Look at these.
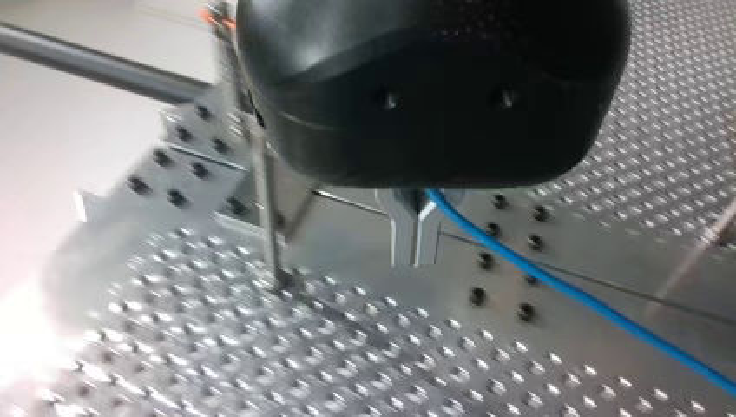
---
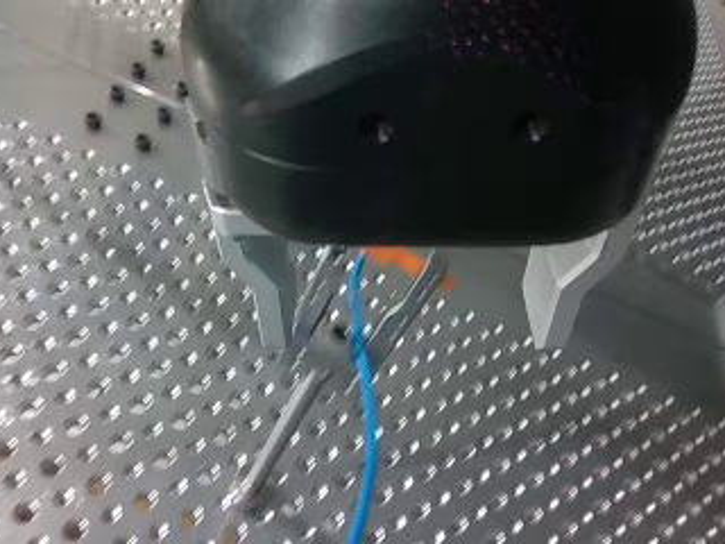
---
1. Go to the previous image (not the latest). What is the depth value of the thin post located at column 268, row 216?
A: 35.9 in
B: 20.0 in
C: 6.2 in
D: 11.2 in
D
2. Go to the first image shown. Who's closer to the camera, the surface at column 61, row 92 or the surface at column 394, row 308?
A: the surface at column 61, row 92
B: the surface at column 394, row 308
B
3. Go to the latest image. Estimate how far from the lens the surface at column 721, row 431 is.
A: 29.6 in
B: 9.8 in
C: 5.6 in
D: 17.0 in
D
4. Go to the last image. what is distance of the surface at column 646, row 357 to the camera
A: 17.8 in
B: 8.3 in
A
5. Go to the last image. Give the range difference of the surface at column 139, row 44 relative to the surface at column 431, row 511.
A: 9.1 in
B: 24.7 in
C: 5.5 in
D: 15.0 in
C
